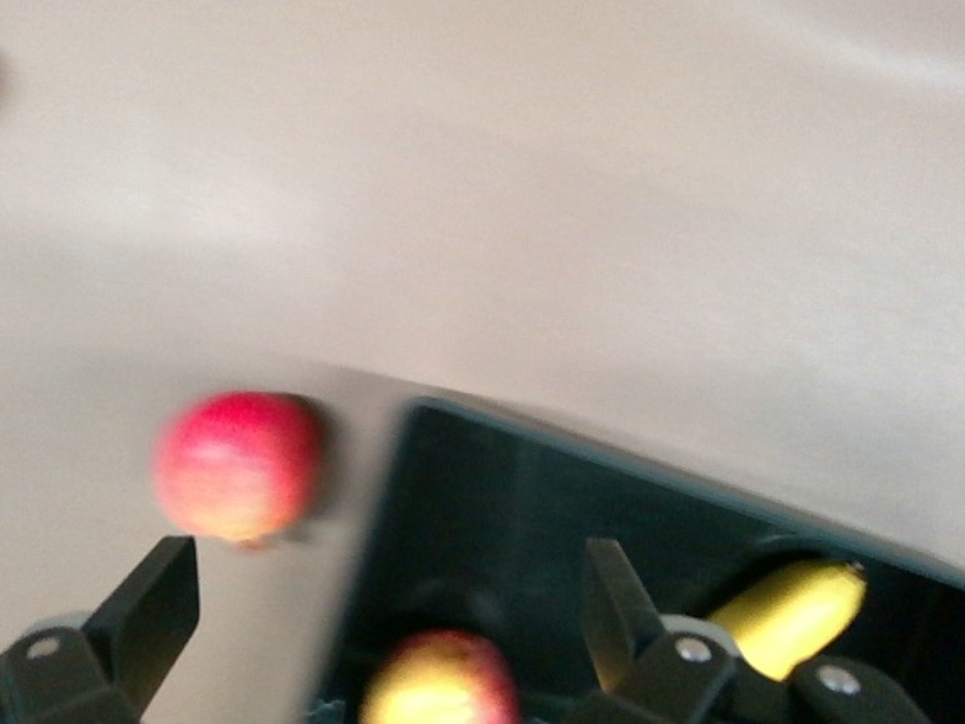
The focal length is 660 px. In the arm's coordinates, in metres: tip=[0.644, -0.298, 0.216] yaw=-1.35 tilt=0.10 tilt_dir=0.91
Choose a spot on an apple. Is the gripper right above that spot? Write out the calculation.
Apple: pixel (442, 680)
Where the gripper would land: (438, 430)
Offset right in the image ≈ 0.003 m
Offset up in the image ≈ -0.115 m
Image right, in the arm's axes = (cos(yaw), sin(yaw)) = (cos(-1.35), sin(-1.35)) = (0.219, -0.976)
Image up, in the arm's axes = (-sin(yaw), cos(yaw)) = (0.976, 0.219)
Move = offset right * image right + offset up * image up = 0.003 * (0.219, -0.976) + (-0.115) * (0.976, 0.219) = (-0.112, -0.028) m
Goal = tip + move = (0.644, -0.298) + (-0.112, -0.028) = (0.532, -0.326) m
Length of the move = sqrt((-0.112)^2 + (-0.028)^2) = 0.115 m
Lined up (within 0.02 m)? 0.115 >= 0.02, so no
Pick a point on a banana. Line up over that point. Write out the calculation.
Banana: pixel (793, 613)
Where the gripper would land: (438, 430)
Offset right in the image ≈ 0.180 m
Offset up in the image ≈ -0.089 m
Image right, in the arm's axes = (cos(yaw), sin(yaw)) = (cos(-1.35), sin(-1.35)) = (0.219, -0.976)
Image up, in the arm's axes = (-sin(yaw), cos(yaw)) = (0.976, 0.219)
Move = offset right * image right + offset up * image up = 0.180 * (0.219, -0.976) + (-0.089) * (0.976, 0.219) = (-0.047, -0.195) m
Goal = tip + move = (0.644, -0.298) + (-0.047, -0.195) = (0.597, -0.493) m
Length of the move = sqrt((-0.047)^2 + (-0.195)^2) = 0.201 m
Already lined up (within 0.02 m)? 0.201 >= 0.02, so no
